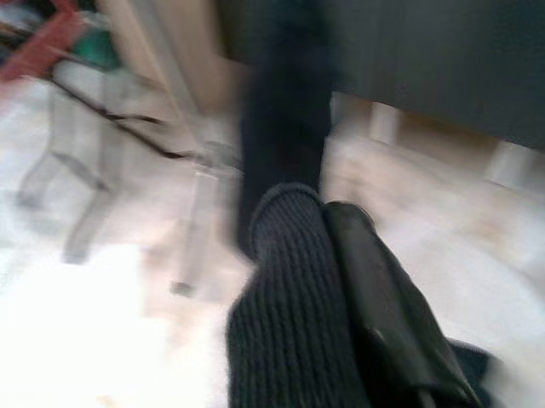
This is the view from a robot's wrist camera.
Operator: Distance of the spot at 117,393 relative to the spot at 60,293 (centimeters)?
Robot: Looks like 35 centimeters.
Operator: Looking at this photo, what's the depth of the spot at 60,293 (centimeters)?
Robot: The camera is 94 centimeters from the spot at 60,293.
Operator: Which is nearer in depth, the spot at 192,289 or the spot at 117,393?
Robot: The spot at 117,393 sits closer.
Operator: Which is nearer in depth, the spot at 68,385 or the spot at 379,199?
Robot: The spot at 68,385 sits closer.
